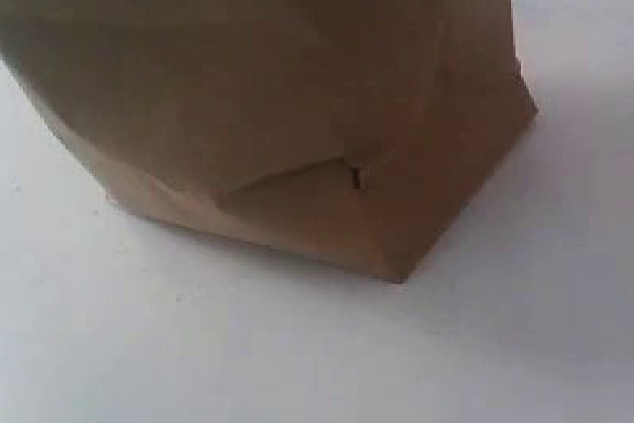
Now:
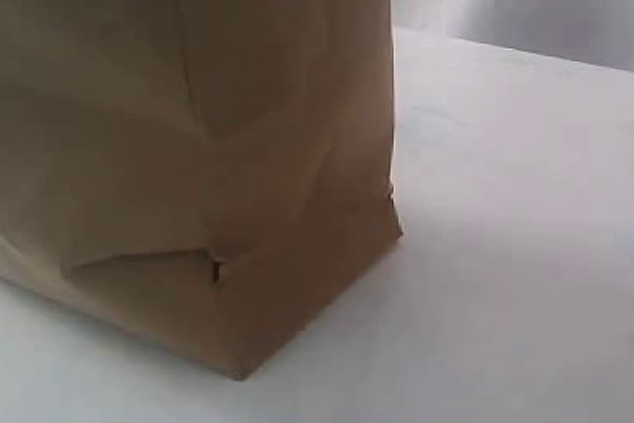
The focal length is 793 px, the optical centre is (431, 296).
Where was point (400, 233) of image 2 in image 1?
[535, 110]
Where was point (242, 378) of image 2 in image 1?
[401, 281]
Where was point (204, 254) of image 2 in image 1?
[341, 162]
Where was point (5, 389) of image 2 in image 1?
[189, 323]
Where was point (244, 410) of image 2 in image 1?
[408, 312]
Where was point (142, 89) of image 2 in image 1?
[250, 1]
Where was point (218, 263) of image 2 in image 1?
[356, 170]
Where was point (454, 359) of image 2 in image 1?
[612, 229]
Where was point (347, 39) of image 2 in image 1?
out of view
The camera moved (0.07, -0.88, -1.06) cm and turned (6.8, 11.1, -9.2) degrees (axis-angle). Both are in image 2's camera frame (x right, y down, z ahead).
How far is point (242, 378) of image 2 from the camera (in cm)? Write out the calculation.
In image 1: (401, 281)
Lens distortion: small
Without the rotation = (401, 281) rotated by (-6.8, -11.1, 9.2) degrees = (239, 359)
Disparity in y = 359 − 378 = -19 px
Pixels from centre = 359 − 296 = 63 px
Depth = (focal length × move down − pixels from centre × move ahead) / disparity = (793 × (-0.88) − 63 × (-1.06)) / (-19) = (-697.84 − (-66.78)) / (-19) = -631.06 / (-19) = 33.2 cm
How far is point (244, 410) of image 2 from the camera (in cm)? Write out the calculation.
In image 1: (408, 312)
Lens distortion: small
Without the rotation = (408, 312) rotated by (-6.8, -11.1, 9.2) degrees = (241, 392)
Disparity in y = 392 − 410 = -18 px
Pixels from centre = 392 − 296 = 96 px
Depth = (focal length × move down − pixels from centre × move ahead) / disparity = (793 × (-0.88) − 96 × (-1.06)) / (-18) = (-697.84 − (-101.76)) / (-18) = -596.08 / (-18) = 33.1 cm
